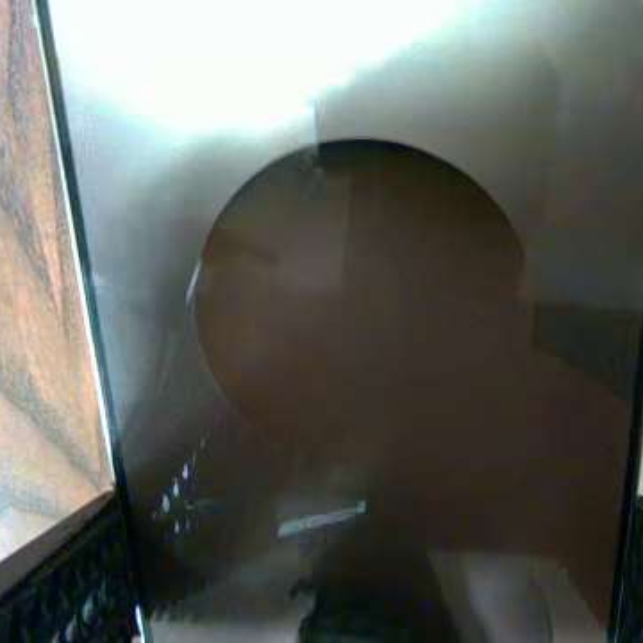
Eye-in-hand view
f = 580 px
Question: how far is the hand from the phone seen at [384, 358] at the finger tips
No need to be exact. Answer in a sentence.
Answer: The phone seen at [384, 358] sits 33 millimetres from the gripper's fingertips.

